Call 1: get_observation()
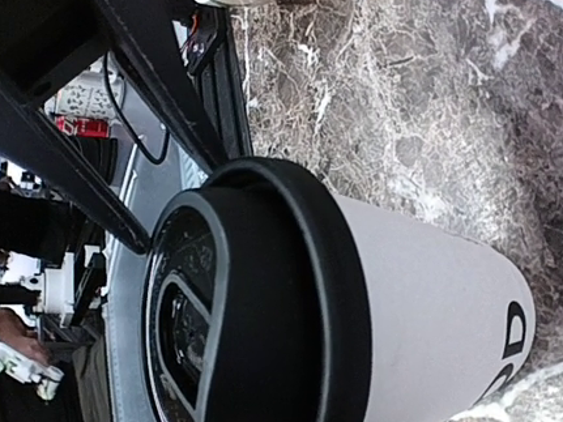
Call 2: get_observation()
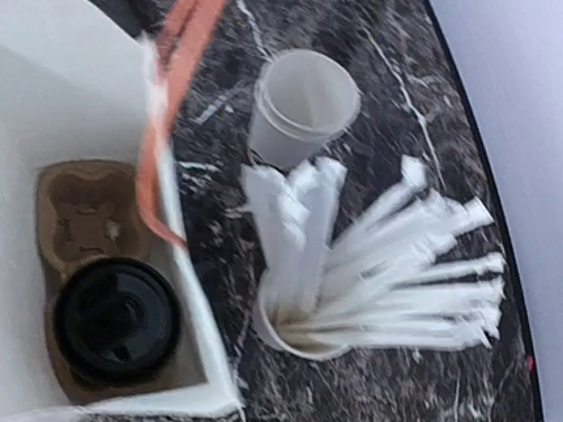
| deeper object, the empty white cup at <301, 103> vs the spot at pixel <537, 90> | the spot at pixel <537, 90> |
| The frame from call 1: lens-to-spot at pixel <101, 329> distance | 31.0 inches |
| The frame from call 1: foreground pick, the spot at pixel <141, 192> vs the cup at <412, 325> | the cup at <412, 325> |
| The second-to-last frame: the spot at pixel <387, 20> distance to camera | 9.0 inches |
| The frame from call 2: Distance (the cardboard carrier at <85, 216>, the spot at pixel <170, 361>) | 7.4 inches |
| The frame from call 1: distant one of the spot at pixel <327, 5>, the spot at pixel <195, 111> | the spot at pixel <327, 5> |
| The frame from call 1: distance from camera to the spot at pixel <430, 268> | 4.1 inches |
